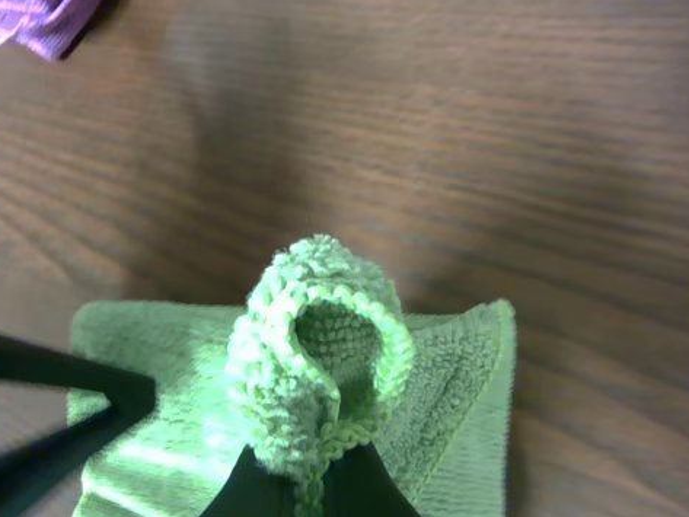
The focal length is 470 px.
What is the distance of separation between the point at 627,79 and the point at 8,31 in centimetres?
32.0

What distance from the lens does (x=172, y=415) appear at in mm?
183

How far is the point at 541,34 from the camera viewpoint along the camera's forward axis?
20.1 cm

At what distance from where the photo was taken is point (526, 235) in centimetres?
18.5

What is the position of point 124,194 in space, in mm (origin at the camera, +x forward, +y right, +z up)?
(244, -118, 34)

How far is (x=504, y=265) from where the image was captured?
0.606 ft

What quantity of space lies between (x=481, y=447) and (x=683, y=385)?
0.222 ft

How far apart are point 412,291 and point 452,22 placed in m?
0.122

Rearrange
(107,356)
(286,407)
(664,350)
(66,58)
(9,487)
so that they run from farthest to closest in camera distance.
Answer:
(66,58) → (107,356) → (664,350) → (9,487) → (286,407)

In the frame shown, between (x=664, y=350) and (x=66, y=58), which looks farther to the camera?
(x=66, y=58)

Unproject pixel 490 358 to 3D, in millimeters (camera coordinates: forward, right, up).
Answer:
(164, 49, -34)

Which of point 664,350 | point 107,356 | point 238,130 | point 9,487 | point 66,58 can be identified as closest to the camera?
point 9,487

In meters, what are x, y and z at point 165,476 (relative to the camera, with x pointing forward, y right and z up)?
(0.181, -0.071, -0.087)

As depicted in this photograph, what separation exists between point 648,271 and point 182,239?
19.3 cm

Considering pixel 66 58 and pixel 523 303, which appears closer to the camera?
pixel 523 303

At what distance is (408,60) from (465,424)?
15.4cm

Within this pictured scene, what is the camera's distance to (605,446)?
16.4cm

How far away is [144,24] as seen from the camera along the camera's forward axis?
26.8 centimetres

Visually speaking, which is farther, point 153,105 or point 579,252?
point 153,105

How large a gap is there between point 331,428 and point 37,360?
10.6 cm

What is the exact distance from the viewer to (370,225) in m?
0.203

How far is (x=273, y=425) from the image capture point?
0.075 metres

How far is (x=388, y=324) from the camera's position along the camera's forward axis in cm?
8.4
